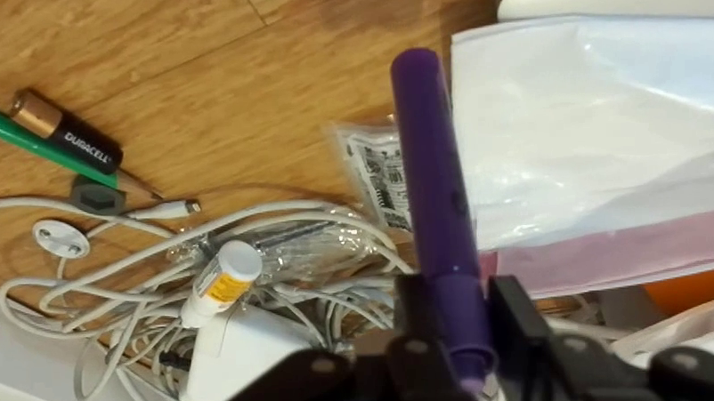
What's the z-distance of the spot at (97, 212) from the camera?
34.0 centimetres.
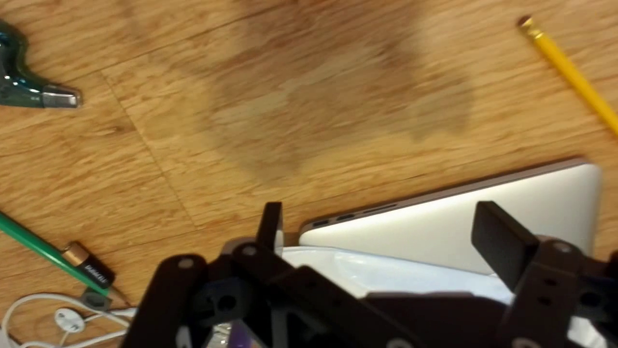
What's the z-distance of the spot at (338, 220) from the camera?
27.2 centimetres.
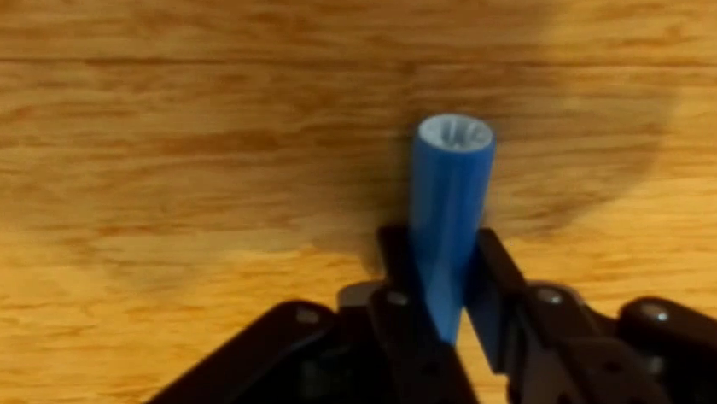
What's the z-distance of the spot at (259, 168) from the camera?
15.0 centimetres.
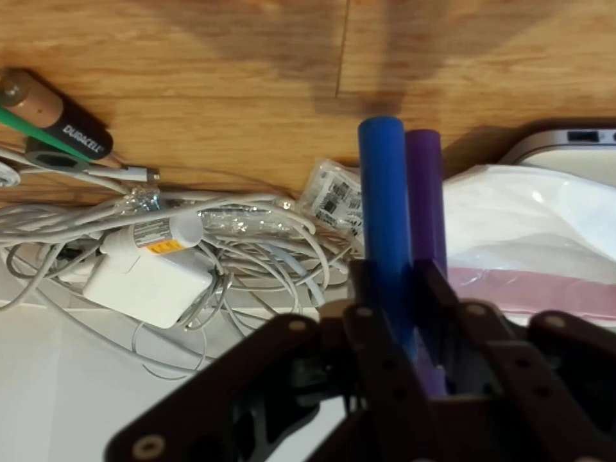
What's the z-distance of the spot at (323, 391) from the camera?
12.3 centimetres.
